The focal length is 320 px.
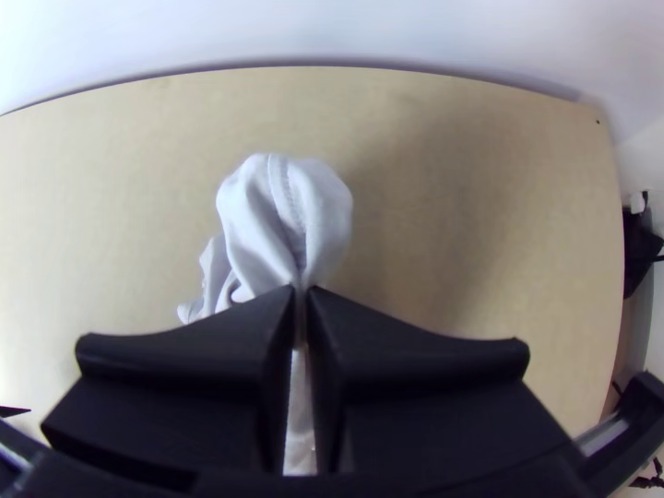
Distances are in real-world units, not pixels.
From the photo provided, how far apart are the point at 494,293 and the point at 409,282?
92mm

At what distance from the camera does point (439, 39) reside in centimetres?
29.3

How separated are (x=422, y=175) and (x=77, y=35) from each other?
17.80 inches

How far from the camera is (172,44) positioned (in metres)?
0.29

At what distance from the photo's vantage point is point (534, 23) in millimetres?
232

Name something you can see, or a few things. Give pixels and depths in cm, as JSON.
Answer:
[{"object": "shirt", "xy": [276, 211], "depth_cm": 11.3}]

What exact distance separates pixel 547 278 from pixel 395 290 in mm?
174

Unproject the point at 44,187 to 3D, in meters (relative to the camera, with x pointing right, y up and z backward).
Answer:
(-0.414, 0.075, -0.312)

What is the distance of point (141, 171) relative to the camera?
1.010ft

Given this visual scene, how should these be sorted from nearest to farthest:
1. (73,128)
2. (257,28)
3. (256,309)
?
(256,309) → (257,28) → (73,128)

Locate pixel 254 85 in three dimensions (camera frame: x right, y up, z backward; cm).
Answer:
(-8.5, 18.1, -31.1)

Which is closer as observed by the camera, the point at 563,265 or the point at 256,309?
the point at 256,309

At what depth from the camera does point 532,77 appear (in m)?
0.33

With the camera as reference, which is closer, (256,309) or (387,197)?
(256,309)

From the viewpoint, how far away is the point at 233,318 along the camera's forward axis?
6.7 centimetres

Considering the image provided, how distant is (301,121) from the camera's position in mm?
306

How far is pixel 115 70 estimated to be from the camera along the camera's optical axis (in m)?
0.32

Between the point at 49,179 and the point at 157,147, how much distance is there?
0.679 ft
